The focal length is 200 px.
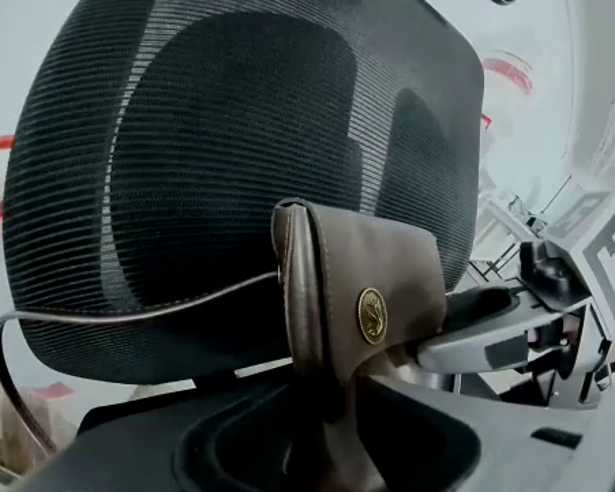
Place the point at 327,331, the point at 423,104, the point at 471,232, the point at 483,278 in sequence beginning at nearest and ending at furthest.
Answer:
1. the point at 327,331
2. the point at 423,104
3. the point at 471,232
4. the point at 483,278

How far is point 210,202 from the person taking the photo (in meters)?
0.108

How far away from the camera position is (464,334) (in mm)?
100

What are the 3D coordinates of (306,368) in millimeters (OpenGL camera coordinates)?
(-1, -56, -84)

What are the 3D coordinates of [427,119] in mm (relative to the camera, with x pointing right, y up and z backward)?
(126, 143, -192)

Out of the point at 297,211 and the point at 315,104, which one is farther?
the point at 315,104

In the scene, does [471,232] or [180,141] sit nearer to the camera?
[180,141]

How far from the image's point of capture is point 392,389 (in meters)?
0.063

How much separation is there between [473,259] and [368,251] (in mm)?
2914

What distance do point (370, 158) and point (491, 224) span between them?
7.450 ft

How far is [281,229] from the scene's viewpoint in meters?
0.098

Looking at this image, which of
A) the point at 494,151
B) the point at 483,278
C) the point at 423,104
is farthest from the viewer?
the point at 483,278

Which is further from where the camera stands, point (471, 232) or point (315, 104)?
point (471, 232)

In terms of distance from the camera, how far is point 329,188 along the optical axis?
5.69 inches

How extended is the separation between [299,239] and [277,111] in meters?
0.085

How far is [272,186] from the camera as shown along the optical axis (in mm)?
123

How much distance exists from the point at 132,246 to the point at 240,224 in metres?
0.059

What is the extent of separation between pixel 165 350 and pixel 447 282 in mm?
324

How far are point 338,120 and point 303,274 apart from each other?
117 millimetres

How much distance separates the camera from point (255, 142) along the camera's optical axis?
11.4cm

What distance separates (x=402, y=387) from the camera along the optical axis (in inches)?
2.43

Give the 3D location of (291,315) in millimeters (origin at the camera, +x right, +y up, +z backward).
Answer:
(-8, -31, -89)

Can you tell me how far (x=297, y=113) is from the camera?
12.5 cm
